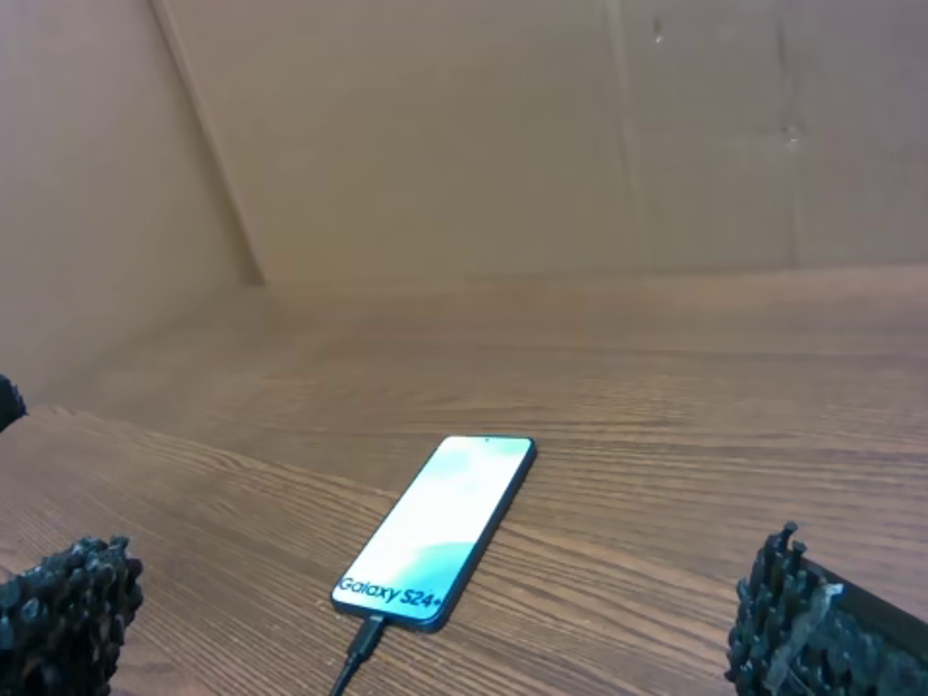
Operator: Is the phone at (405, 579) beyond where the jaws end up after a 340 millimetres advance along their pointing direction?
Robot: Nope.
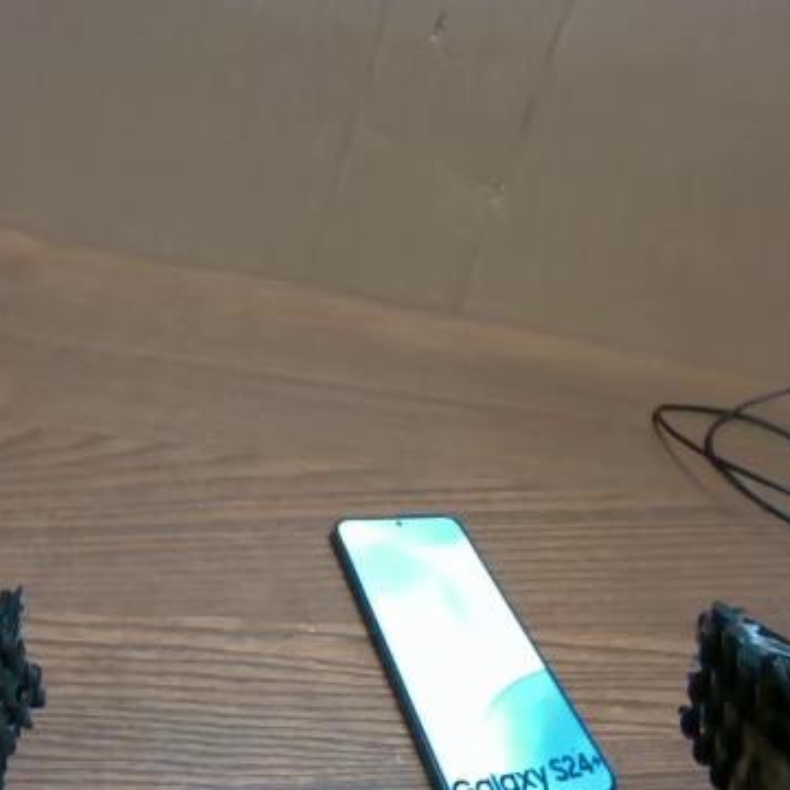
Operator: Is the phone at (503, 738) beyond where the jaws end up after a 250 millimetres advance along their pointing direction?
Robot: Nope.
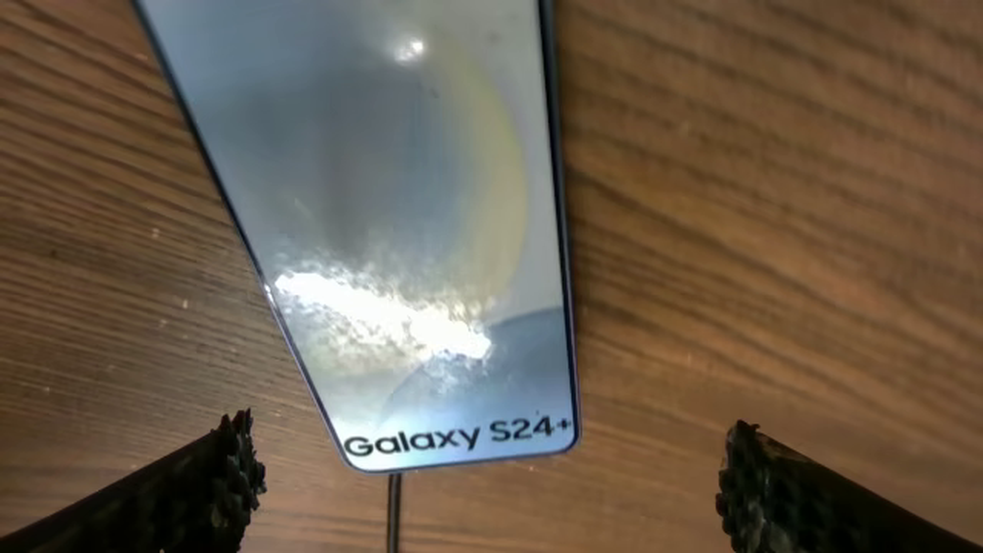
Operator: Is the phone at (370, 105) beyond where the jaws end up after a 20 millimetres advance along their pointing direction?
Robot: Yep.
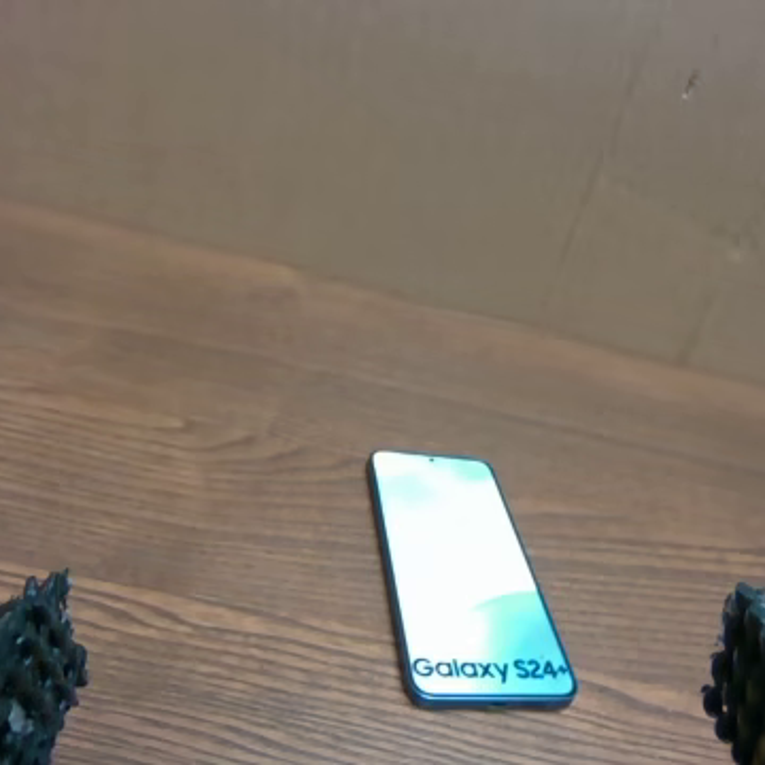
Operator: Is the phone at (481, 649) beyond where the jaws end up after a 220 millimetres advance along their pointing direction?
Robot: Nope.
